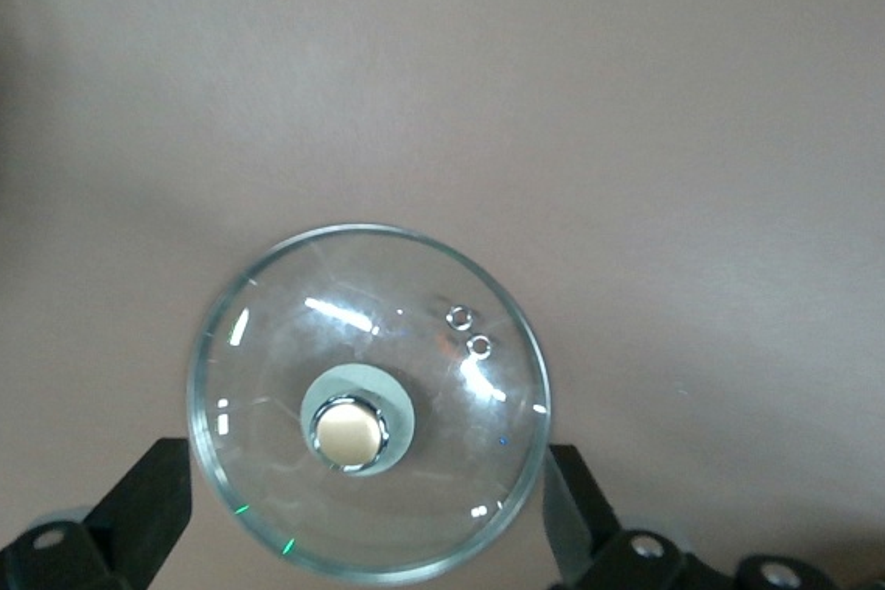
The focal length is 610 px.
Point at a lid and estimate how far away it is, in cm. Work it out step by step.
Position in the image: (433, 333)
Edge pixels: (241, 274), (500, 534)
Size in the image = sqrt((500 - 241)^2 + (534 - 274)^2) = 367 px
Real size: about 24.4 cm
Depth = focal length * real size / size in the image = 610 * 24.4 / 367 = 40.6 cm
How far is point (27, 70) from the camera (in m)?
0.413
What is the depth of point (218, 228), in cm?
40.7
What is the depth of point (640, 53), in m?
0.374
